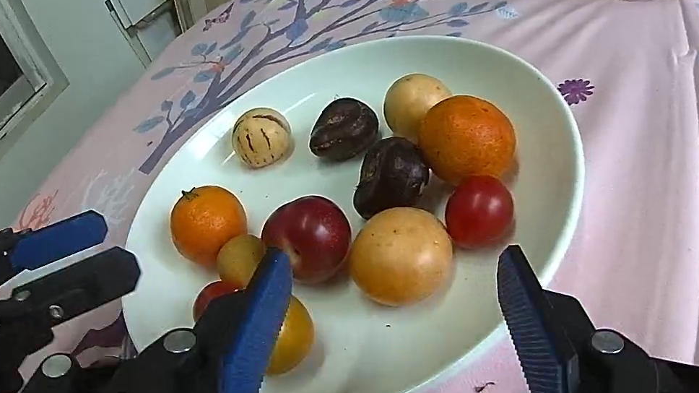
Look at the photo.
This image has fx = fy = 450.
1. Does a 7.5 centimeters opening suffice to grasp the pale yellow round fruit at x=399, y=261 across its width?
Yes.
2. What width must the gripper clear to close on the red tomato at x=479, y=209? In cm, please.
Around 2.9 centimeters across.
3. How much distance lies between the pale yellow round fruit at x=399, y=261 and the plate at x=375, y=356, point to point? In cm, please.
~4.1 centimeters
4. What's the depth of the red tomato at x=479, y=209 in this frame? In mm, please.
Approximately 181 millimeters.
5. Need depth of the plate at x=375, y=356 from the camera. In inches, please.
It's roughly 6.5 inches from the lens.
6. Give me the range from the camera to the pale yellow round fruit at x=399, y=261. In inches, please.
The depth is 6.7 inches.
